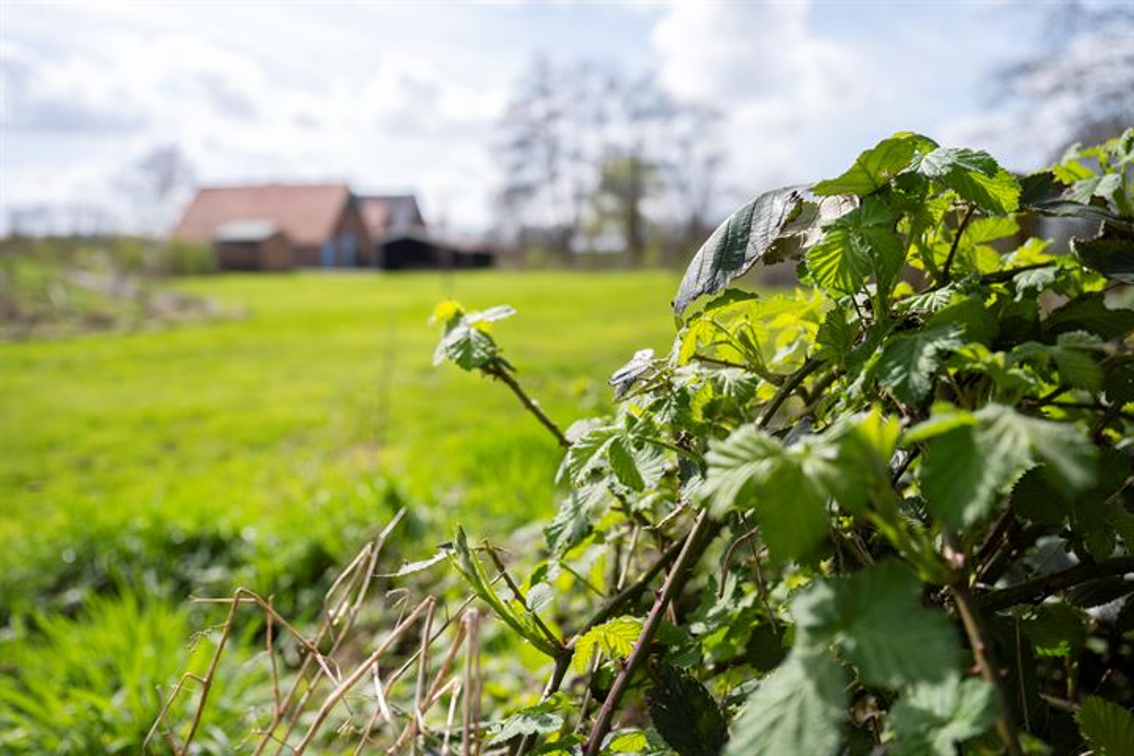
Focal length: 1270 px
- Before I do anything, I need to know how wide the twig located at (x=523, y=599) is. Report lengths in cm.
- 0.4 cm
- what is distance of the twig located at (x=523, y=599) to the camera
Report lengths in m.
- 0.553 m
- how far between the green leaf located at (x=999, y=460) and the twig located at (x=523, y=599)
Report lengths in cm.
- 21.1 cm
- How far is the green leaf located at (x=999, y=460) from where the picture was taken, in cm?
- 53.6 cm
